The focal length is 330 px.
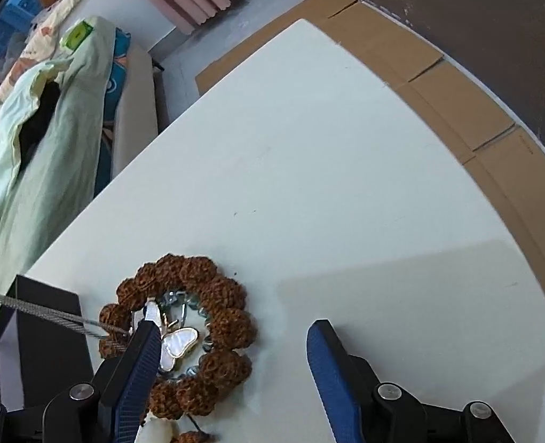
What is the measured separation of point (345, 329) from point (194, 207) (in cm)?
11.9

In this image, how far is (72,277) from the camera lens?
0.256 meters

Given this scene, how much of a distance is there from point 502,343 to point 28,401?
23.2 centimetres

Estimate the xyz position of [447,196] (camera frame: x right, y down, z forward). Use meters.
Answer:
(0.068, -0.011, 0.115)

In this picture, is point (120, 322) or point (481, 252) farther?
point (120, 322)

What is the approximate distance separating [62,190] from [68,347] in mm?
418

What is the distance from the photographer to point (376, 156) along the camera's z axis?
0.460 ft

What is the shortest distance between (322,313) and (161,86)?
1507mm

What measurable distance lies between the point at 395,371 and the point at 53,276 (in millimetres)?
323

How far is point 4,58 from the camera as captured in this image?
1450 millimetres

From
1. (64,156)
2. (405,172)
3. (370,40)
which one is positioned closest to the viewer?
(405,172)

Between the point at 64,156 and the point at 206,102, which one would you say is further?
the point at 64,156

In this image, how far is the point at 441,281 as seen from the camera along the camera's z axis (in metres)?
0.105

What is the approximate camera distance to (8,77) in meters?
1.246

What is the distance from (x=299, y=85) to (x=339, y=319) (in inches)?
5.37

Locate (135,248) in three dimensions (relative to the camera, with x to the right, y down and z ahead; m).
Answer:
(-0.096, 0.018, 0.216)

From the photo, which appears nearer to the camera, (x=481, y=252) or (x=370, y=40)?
(x=481, y=252)

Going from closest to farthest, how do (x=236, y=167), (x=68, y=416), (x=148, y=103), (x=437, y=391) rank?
(x=68, y=416)
(x=437, y=391)
(x=236, y=167)
(x=148, y=103)

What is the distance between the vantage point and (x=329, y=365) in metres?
0.093

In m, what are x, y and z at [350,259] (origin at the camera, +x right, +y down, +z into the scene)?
(0.032, 0.015, 0.130)

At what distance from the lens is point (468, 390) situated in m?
0.084

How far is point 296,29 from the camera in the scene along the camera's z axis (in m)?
0.214

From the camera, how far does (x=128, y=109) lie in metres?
0.898
